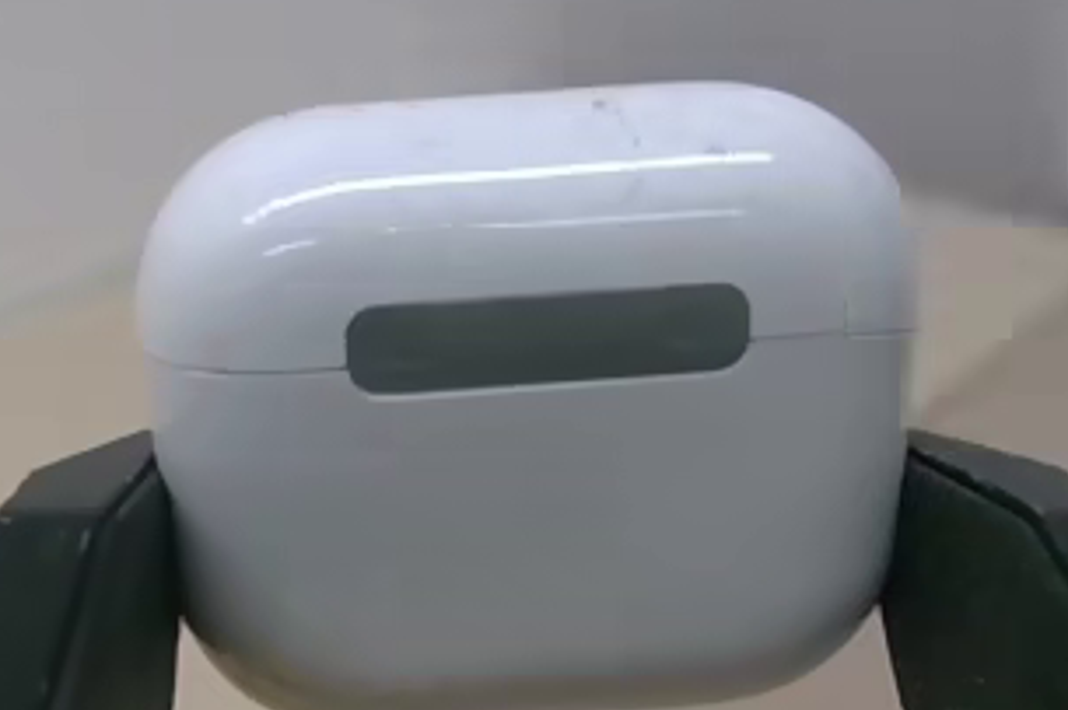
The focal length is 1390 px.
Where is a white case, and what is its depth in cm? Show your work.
Position in the image: (530, 375)
Opposite edges: (155, 433), (906, 374)
Apparent span = sqrt((906 - 155)^2 + (433 - 374)^2) = 753 px
Physical span: about 4.7 cm
Distance = focal length * physical span / apparent span = 1390 * 4.7 / 753 = 8.7 cm
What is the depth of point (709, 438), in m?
0.085
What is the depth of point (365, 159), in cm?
8.4
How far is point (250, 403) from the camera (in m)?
0.084
